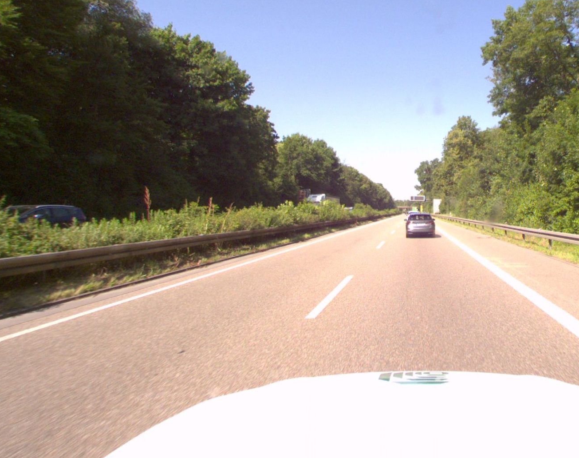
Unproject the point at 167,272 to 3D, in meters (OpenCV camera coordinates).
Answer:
(-2.81, 1.05, 12.08)

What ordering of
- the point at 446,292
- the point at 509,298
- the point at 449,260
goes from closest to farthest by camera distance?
the point at 509,298, the point at 446,292, the point at 449,260

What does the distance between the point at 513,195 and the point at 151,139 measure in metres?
35.0

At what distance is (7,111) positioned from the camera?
26.5 meters

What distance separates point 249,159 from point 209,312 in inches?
2033

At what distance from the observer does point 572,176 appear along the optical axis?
1742 centimetres

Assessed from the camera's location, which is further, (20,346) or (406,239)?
(406,239)

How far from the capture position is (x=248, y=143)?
57.1 meters

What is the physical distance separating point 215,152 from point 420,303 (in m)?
48.4

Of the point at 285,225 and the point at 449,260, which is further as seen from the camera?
the point at 285,225

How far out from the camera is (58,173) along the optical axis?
110ft

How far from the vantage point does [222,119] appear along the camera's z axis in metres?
51.5

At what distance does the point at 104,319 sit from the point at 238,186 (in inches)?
2062

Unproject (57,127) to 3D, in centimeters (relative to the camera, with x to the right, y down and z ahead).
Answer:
(-1591, -735, 3669)

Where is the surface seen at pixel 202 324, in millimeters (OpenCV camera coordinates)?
(-1070, 1282, 6489)

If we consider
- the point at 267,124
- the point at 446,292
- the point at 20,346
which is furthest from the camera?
the point at 267,124

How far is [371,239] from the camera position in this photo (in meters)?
23.1

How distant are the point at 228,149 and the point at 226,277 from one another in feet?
154

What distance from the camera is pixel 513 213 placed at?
86.0 feet

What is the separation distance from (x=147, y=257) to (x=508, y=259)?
10.2 meters

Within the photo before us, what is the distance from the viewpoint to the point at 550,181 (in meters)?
20.9

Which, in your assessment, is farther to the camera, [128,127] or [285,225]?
[128,127]

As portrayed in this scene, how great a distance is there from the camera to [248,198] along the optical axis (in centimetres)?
6624
